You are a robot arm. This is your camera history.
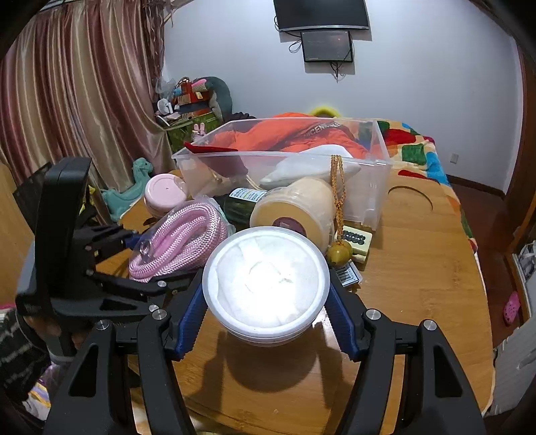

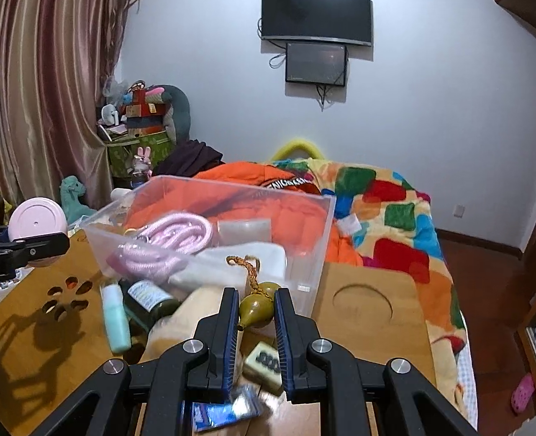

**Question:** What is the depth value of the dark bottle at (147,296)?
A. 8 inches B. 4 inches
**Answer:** A

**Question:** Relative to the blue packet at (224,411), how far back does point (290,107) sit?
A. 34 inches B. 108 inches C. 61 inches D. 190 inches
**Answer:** C

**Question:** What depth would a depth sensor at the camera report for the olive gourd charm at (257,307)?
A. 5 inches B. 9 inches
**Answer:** A

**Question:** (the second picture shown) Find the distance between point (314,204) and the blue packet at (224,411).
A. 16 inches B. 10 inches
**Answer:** B

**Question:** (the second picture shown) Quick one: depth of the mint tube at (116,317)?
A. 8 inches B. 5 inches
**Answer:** A

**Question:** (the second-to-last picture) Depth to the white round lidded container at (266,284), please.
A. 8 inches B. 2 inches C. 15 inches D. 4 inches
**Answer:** D

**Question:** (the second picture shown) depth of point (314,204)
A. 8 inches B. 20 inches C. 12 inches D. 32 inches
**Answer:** C

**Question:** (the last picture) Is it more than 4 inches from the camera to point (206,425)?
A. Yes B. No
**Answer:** A

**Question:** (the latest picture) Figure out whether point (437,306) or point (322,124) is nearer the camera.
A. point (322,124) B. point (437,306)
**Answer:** B

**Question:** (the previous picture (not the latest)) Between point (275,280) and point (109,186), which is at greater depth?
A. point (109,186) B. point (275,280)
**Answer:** A

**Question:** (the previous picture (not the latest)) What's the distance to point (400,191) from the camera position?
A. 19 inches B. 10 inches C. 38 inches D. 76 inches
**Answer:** B

